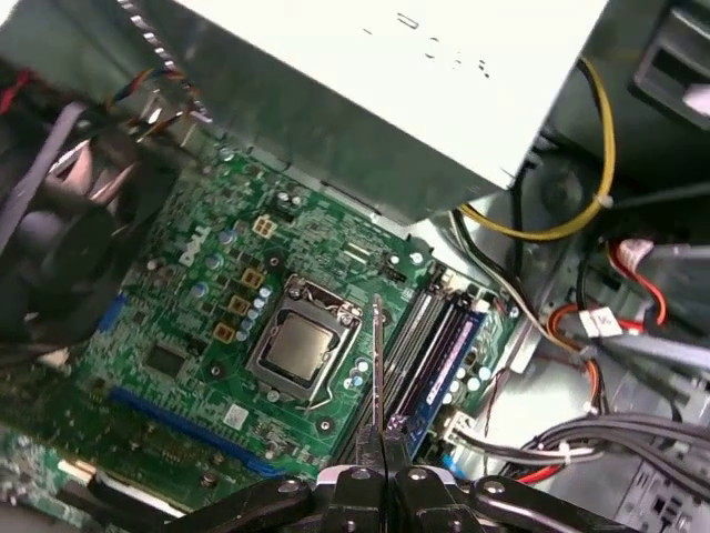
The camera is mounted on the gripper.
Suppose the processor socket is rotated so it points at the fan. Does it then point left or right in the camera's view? Left
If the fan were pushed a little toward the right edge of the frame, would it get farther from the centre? No
